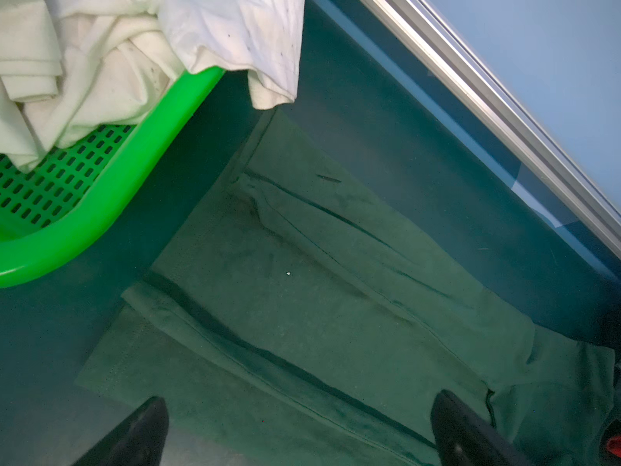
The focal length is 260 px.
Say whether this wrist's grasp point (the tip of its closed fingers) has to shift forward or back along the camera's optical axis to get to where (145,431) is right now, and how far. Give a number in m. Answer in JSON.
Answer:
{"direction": "back", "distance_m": 0.019}

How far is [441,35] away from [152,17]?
285 millimetres

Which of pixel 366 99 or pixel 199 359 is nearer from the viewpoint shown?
pixel 199 359

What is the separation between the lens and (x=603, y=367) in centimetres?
43.1

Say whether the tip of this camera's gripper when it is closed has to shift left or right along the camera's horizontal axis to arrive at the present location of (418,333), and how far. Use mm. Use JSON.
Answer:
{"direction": "right", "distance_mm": 127}

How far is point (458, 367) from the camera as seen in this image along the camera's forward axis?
31.4 cm

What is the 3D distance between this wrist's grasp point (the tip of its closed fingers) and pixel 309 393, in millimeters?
163

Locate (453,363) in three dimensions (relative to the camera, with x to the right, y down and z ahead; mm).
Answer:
(168, 144, 312)

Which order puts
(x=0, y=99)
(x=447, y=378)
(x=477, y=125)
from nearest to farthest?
(x=0, y=99), (x=447, y=378), (x=477, y=125)

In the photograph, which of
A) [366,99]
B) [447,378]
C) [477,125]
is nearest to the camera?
[447,378]

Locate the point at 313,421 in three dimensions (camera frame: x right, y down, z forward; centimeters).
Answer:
(0.2, 15.8, 22.8)

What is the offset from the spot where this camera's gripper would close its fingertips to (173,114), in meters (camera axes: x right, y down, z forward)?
(-0.069, -0.114, 0.049)

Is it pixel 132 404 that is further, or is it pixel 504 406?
pixel 504 406

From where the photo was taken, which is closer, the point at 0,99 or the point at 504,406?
the point at 0,99

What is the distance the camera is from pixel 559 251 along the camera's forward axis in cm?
46.8

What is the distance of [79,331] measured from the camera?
174 millimetres

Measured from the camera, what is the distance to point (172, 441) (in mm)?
183

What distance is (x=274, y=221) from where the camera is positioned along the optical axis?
25.3cm

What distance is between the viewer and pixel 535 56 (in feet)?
1.05

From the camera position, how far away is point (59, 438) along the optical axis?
15.7 cm

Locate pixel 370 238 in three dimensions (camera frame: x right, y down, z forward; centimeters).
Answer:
(6.6, 0.6, 29.7)

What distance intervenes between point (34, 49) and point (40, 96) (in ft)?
0.08

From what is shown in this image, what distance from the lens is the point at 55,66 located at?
15.7 cm

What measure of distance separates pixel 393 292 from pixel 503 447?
232 mm

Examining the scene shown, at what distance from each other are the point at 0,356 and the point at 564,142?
622mm

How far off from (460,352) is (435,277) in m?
0.09
